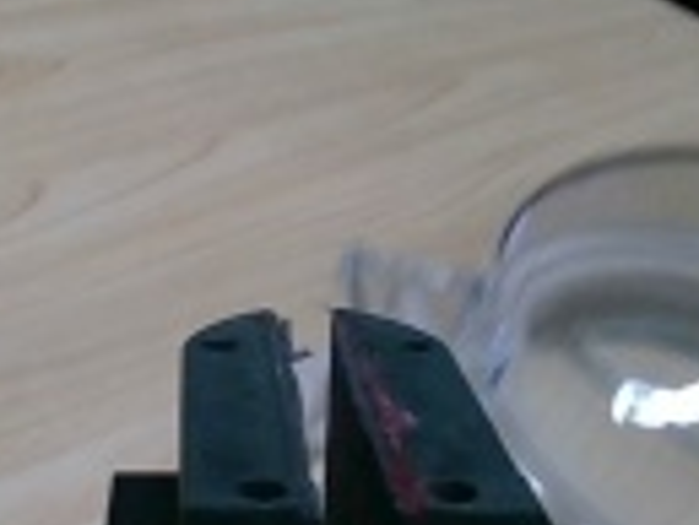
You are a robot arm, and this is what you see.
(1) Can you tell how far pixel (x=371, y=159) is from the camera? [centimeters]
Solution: roughly 38.2 cm
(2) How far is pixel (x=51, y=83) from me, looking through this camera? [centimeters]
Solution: roughly 37.6 cm
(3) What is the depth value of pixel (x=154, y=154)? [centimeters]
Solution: roughly 35.4 cm
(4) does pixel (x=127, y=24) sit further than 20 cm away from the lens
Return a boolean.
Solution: true
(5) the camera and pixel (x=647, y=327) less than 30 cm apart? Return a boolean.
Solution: true
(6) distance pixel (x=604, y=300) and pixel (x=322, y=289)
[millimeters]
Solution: roughly 149 mm
